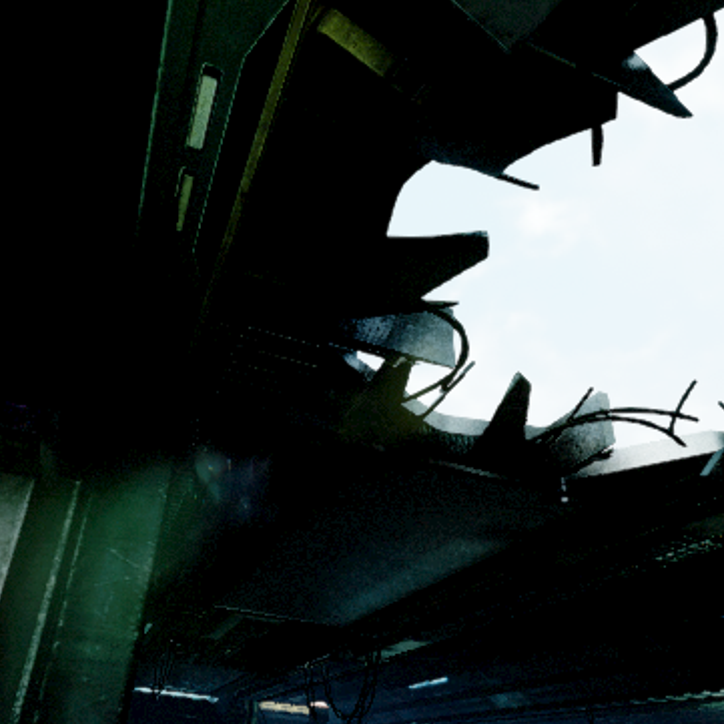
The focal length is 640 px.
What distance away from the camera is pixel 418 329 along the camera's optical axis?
242cm

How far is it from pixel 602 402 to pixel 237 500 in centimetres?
209

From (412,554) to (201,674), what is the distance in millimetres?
6965

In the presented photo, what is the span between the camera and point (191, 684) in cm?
1049

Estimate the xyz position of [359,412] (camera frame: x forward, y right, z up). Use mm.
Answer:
(3092, -24, -262)

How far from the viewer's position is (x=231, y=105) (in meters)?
1.57

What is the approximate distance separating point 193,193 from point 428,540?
2.86m

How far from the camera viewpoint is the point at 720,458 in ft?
10.2

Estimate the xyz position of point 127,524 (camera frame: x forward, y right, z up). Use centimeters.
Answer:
(222, -87, -60)

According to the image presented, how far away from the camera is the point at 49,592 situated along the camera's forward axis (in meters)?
1.99

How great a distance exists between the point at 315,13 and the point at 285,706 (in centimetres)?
1642

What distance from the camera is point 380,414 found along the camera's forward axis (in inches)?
120

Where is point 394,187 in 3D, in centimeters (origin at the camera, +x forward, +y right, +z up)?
(198, 8, 49)

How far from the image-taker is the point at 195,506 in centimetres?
362

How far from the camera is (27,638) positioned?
1.89 m

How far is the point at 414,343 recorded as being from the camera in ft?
7.78
